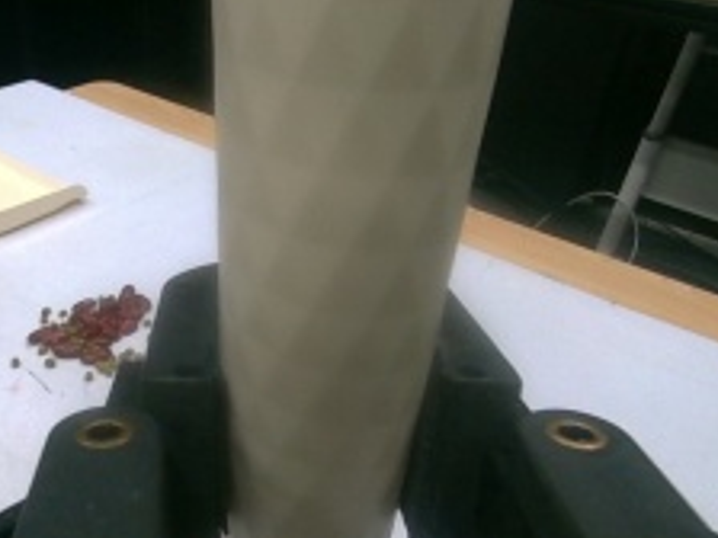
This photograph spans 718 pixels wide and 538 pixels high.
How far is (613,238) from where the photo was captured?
1715mm

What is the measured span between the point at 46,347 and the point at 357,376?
0.335 meters

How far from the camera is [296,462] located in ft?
0.248

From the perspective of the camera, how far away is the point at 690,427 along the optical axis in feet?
1.268

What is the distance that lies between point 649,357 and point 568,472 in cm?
39.4

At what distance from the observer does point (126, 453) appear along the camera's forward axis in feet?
0.216

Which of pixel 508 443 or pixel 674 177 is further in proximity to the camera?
pixel 674 177

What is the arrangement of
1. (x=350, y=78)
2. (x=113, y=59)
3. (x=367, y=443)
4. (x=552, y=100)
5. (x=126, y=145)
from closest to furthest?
(x=350, y=78) < (x=367, y=443) < (x=126, y=145) < (x=113, y=59) < (x=552, y=100)

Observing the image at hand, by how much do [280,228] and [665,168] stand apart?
1.751m

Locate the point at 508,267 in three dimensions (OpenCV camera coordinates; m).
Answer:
(0.099, 0.000, 0.499)

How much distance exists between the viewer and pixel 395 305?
0.068 m

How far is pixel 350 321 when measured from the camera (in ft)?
0.220

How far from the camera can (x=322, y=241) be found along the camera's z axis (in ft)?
0.206

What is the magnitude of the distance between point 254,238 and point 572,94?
6.093 ft

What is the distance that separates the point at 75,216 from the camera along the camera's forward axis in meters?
0.479

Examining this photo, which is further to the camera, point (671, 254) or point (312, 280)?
point (671, 254)

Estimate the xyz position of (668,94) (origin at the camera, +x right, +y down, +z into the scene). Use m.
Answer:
(0.627, -0.358, 1.578)

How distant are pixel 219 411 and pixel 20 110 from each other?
64.7 cm

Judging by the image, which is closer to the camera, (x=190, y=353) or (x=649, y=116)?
(x=190, y=353)

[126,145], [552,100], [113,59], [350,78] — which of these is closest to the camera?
[350,78]

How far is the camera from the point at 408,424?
0.262ft

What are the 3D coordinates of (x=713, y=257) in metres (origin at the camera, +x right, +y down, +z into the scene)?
(0.901, -0.025, 1.975)

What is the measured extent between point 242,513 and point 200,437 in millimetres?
14
